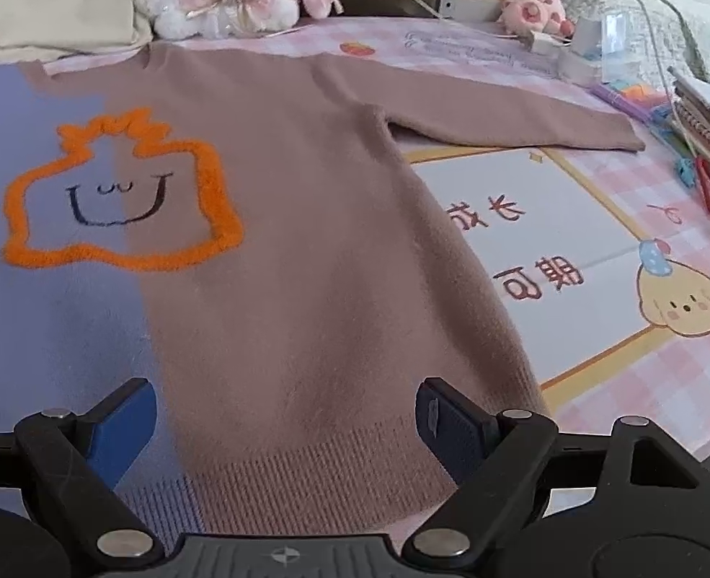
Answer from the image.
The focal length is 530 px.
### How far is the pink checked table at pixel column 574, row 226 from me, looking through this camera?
Close to 34.2 centimetres.

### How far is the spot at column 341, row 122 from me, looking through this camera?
Close to 36.9 centimetres.

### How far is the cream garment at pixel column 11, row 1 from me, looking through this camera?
Close to 39.3 centimetres.

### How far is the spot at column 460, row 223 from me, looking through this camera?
Close to 32.4 centimetres.

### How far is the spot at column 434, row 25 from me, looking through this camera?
Close to 60.0 centimetres.

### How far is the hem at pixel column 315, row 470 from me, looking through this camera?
Close to 19.4 centimetres.

